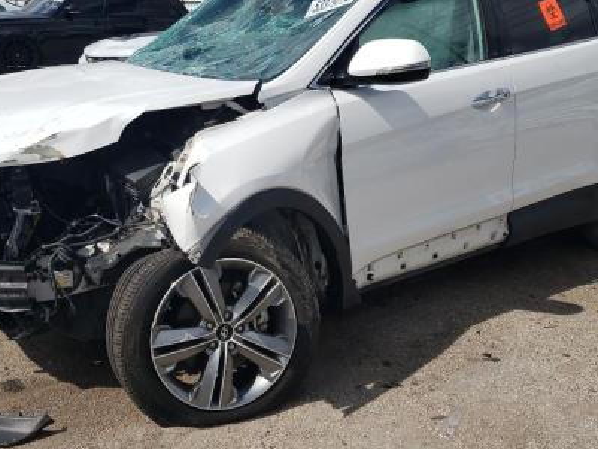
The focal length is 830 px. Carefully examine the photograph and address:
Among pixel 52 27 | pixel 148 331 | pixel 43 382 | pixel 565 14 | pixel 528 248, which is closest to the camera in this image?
pixel 148 331

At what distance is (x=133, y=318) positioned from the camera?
308 cm

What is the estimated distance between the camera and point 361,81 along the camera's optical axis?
353 cm

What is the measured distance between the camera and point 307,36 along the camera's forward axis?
3712 mm

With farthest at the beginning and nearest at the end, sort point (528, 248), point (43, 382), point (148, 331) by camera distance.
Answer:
point (528, 248) > point (43, 382) > point (148, 331)

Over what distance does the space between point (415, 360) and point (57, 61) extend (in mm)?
12881

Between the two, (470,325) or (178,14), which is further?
(178,14)

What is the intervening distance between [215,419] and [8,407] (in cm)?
93

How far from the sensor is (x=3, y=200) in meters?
3.28

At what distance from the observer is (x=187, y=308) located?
3.28 m

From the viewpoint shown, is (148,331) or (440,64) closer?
(148,331)

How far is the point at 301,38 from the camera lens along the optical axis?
12.2 ft

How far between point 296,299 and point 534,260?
2358 mm

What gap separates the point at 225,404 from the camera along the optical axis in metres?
3.34

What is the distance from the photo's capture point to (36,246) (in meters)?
3.27

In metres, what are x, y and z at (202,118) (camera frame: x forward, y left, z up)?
(3.53, 0.41, 0.45)

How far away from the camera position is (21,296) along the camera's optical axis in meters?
3.16

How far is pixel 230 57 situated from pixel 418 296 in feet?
5.68

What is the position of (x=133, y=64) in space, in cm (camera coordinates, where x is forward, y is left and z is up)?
(437, 88, 85)

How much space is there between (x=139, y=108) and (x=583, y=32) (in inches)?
106

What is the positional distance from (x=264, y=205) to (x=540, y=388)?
148 cm

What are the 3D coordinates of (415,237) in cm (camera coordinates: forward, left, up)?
(388, -54, -6)

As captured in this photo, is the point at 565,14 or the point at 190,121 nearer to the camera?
the point at 190,121
